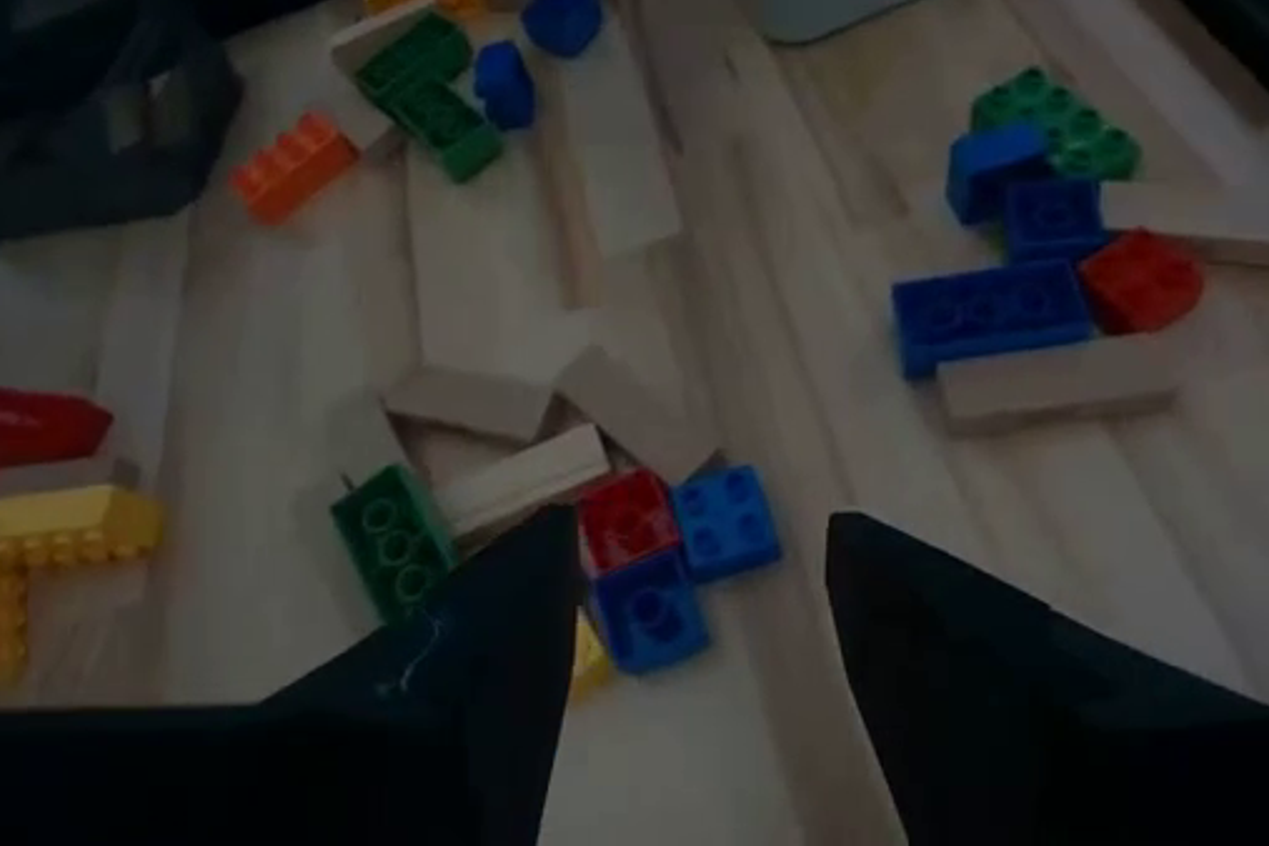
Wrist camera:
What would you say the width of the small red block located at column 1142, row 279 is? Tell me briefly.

About 3.8 cm, judging by the image.

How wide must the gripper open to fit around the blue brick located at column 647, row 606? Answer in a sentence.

I'd put it at 3.3 cm.

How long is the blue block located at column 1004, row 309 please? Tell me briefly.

6.7 cm.

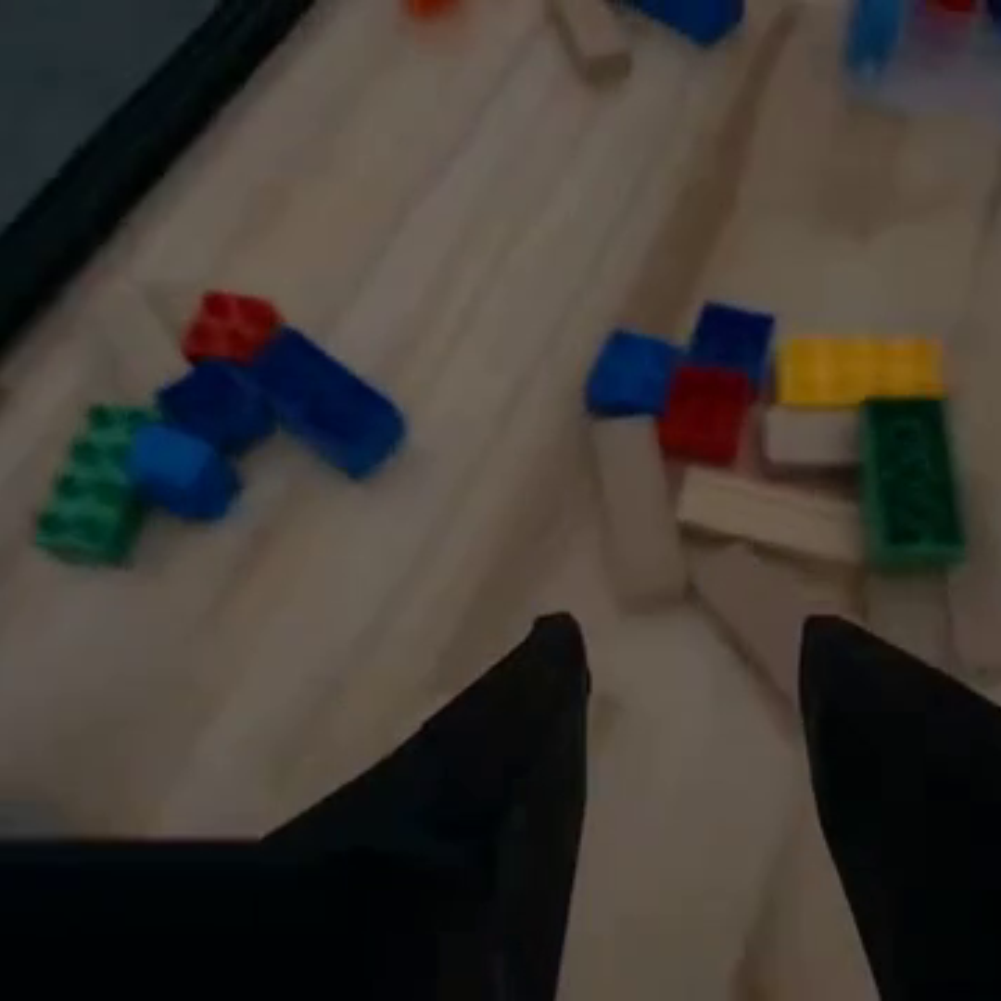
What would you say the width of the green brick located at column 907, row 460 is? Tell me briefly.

About 3.5 cm, judging by the image.

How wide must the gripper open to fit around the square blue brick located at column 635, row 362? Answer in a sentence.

I'd put it at 3.2 cm.

